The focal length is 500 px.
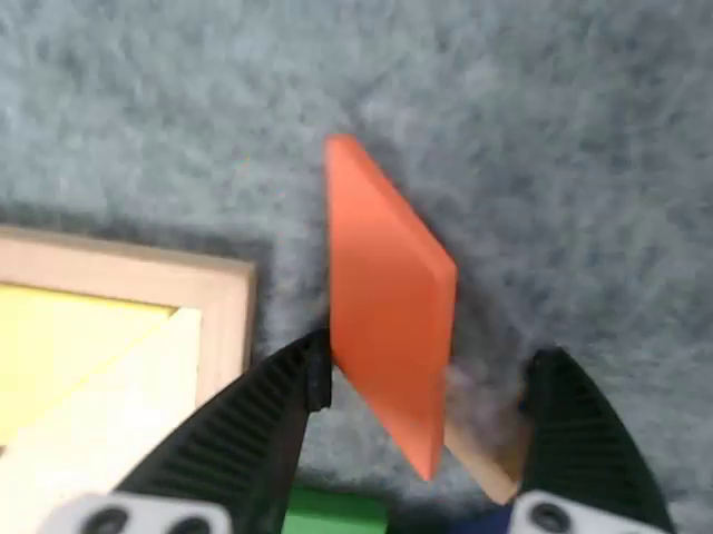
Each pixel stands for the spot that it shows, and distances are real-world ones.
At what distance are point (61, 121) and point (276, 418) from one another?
0.255 ft

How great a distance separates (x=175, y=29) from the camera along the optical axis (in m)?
0.10

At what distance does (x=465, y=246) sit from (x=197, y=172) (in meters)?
0.06

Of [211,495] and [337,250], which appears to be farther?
[337,250]

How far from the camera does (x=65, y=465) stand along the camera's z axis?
0.13 metres

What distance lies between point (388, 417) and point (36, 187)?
9.5cm

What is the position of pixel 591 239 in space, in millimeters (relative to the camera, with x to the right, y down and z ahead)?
(50, -6, 113)

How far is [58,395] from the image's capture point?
117 millimetres

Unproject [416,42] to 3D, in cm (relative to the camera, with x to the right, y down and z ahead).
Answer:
(1.0, -4.6, 10.3)

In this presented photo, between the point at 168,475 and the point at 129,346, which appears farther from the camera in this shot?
the point at 129,346

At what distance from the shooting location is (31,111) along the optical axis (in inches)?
4.22

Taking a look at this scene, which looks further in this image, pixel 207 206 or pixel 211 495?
pixel 207 206

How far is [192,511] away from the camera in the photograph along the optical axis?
7.2cm

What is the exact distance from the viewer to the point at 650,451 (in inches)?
5.03

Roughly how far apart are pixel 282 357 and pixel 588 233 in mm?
74

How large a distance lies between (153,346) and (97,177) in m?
0.04

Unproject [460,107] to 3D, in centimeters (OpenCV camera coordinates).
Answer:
(2.0, -3.4, 10.6)

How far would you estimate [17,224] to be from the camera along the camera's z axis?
115 millimetres

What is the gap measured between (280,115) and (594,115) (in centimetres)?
6.6

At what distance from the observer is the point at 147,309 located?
0.360 ft

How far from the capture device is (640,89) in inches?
4.13
